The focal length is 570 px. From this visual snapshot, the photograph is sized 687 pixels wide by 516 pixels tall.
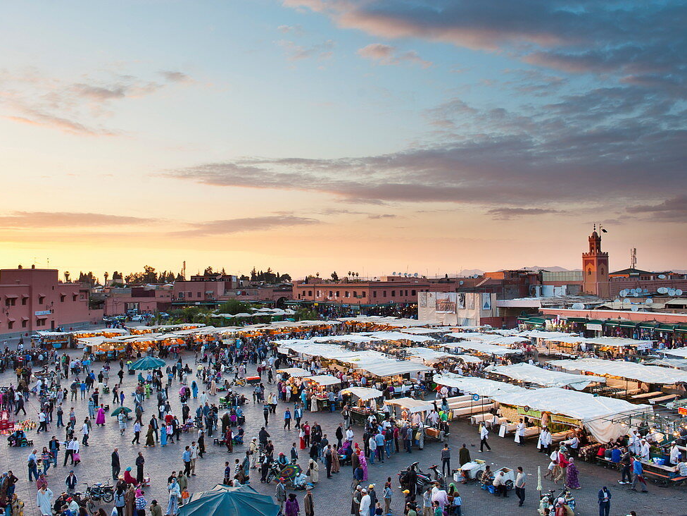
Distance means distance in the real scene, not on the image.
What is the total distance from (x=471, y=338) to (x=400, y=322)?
11.9 meters

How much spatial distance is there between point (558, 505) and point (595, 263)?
68676 millimetres

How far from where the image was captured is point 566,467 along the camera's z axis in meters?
13.3

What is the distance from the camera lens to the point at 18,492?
45.9 ft

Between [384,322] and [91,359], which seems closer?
[91,359]

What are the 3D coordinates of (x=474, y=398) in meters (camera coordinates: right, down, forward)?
(4.95, 5.30, 21.39)

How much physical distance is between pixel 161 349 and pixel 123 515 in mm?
25873

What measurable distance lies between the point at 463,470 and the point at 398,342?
22.6 metres

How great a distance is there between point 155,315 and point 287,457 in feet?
179

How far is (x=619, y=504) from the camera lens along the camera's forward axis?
40.1ft

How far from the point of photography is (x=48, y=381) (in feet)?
93.8

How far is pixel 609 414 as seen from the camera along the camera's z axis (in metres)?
15.2

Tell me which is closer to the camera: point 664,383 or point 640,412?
point 640,412

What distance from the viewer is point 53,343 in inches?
1676

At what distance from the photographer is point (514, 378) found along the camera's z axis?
74.7ft

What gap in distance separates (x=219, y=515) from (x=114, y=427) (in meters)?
12.3

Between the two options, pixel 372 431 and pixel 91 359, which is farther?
pixel 91 359

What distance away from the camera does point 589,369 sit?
22388mm

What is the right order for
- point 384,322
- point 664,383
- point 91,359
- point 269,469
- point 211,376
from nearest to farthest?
point 269,469 < point 664,383 < point 211,376 < point 91,359 < point 384,322

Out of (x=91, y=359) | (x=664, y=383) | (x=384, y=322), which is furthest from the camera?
(x=384, y=322)

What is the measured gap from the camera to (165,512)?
12834 millimetres

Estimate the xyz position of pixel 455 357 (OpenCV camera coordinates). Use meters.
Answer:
(5.81, 5.19, 29.54)

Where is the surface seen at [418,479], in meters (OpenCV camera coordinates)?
(1.76, 5.18, 13.31)
